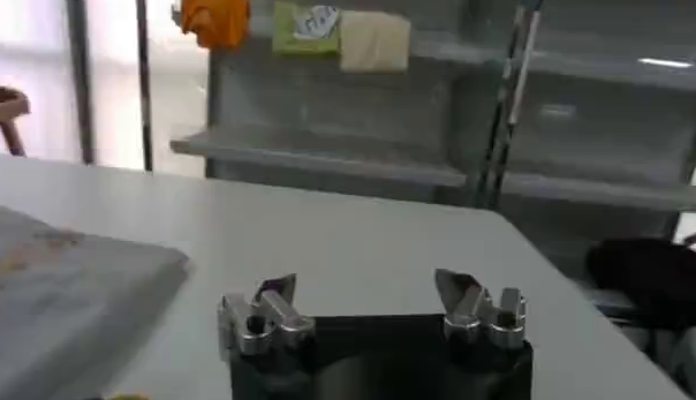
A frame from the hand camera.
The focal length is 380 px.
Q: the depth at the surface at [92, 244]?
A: Around 367 millimeters
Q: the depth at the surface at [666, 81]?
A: Around 1098 millimeters
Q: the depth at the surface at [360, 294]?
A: Around 355 millimeters
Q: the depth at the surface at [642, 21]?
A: Around 1370 millimeters
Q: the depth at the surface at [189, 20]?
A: Around 1078 millimeters
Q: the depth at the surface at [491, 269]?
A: Around 430 millimeters
